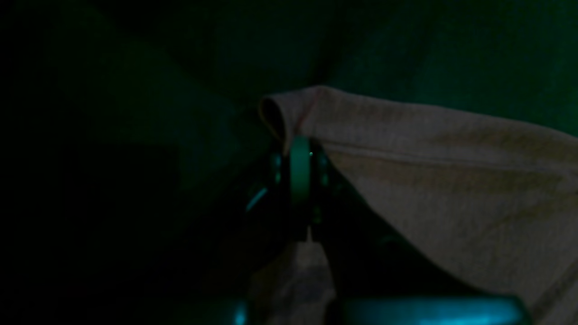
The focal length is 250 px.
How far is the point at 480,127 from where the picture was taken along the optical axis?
0.454 feet

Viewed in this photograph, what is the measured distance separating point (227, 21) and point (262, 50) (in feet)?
0.067

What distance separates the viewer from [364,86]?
13.1cm

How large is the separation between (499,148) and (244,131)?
14.4cm

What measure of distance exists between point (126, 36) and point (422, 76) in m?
0.150

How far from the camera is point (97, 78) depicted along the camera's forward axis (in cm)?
11.1

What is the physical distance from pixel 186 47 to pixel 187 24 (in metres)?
0.011

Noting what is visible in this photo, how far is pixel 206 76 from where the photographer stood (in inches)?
4.59

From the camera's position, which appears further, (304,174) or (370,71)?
(370,71)

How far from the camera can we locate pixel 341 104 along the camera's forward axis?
0.124 m

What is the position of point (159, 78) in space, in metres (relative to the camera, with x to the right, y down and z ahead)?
(-0.062, -0.040, 0.114)

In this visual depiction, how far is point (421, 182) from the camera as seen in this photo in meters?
0.137

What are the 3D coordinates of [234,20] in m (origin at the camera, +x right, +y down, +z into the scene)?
(-0.028, -0.069, 0.116)

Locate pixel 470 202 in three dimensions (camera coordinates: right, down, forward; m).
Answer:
(0.104, 0.022, 0.143)

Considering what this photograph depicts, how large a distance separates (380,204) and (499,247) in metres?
0.082

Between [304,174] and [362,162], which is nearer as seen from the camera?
[304,174]

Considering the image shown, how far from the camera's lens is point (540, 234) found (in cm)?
14.9

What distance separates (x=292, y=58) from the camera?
0.121m

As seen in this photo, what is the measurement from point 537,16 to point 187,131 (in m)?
0.202

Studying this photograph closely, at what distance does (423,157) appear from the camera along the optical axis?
13.3 centimetres
